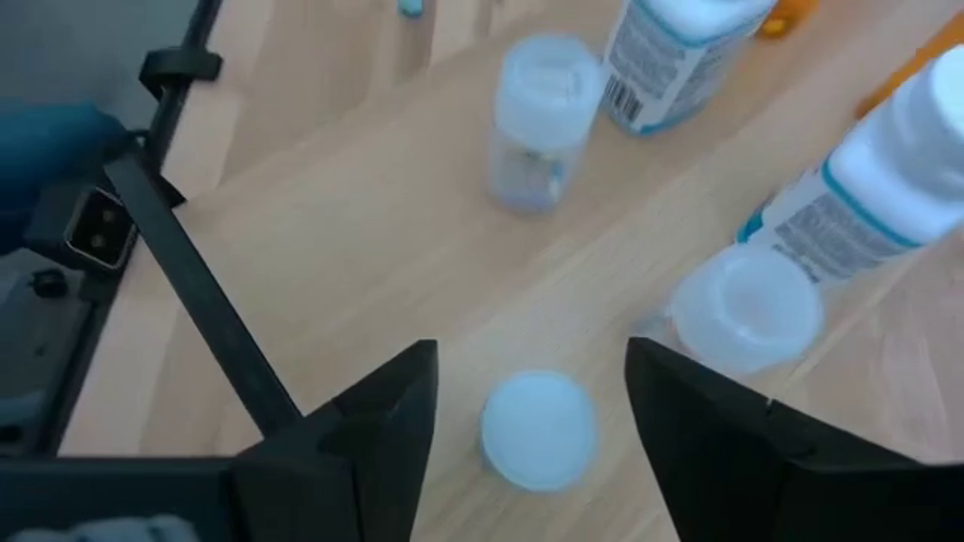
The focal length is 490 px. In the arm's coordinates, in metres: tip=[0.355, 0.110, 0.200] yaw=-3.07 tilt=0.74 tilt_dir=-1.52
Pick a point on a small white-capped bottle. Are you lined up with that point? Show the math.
Small white-capped bottle: at (550, 85)
Going straight down, the gripper lands at: (510, 393)
Offset right in the picture ≈ 0.008 m
Offset up in the picture ≈ 0.079 m
Picture right, in the arm's axes = (cos(yaw), sin(yaw)) = (cos(-3.07), sin(-3.07)) = (-0.997, -0.072)
Picture up, in the arm's axes = (-sin(yaw), cos(yaw)) = (0.072, -0.997)
Move = offset right · picture right + offset up · picture up = 0.008 · (-0.997, -0.072) + 0.079 · (0.072, -0.997) = (-0.002, -0.079) m
Goal = tip + move = (0.355, 0.110) + (-0.002, -0.079) = (0.353, 0.031) m
Length of the move = √((-0.002)² + (-0.079)²) = 0.079 m
Lined up (within 0.02 m)? 0.079 ≥ 0.02, so no
